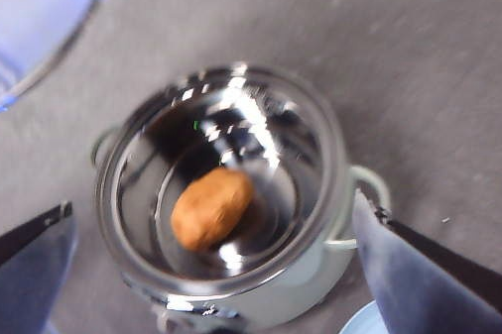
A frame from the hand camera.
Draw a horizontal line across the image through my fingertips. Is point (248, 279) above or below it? below
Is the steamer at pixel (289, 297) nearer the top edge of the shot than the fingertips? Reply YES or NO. NO
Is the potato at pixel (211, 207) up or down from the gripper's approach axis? down
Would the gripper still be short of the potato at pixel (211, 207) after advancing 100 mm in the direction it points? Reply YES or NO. YES
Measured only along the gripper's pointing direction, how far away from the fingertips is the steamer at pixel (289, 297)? 18.2 cm
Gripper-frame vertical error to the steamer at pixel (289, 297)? 19.6 cm down
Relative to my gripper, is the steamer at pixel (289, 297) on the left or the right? right
